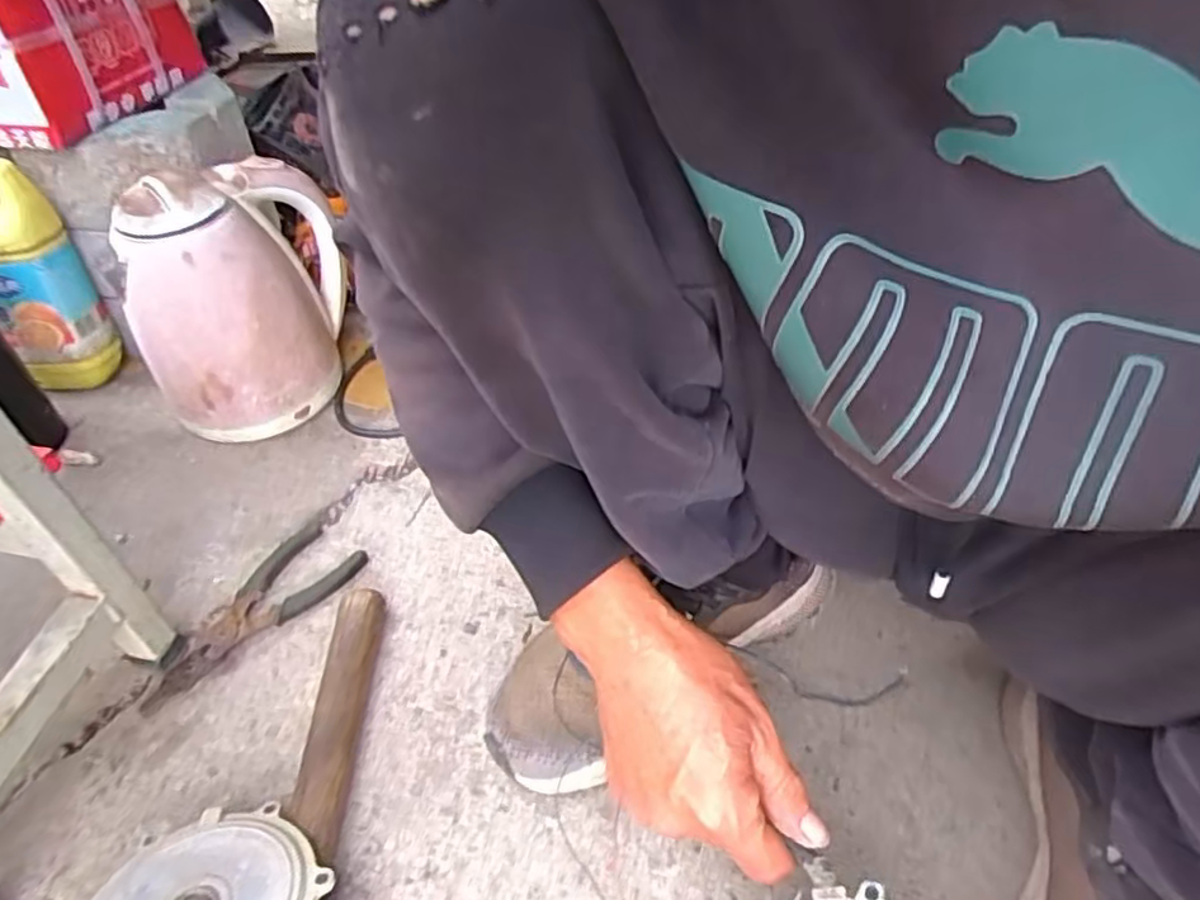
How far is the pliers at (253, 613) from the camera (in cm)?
58.5
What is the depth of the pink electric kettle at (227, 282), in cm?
70.6
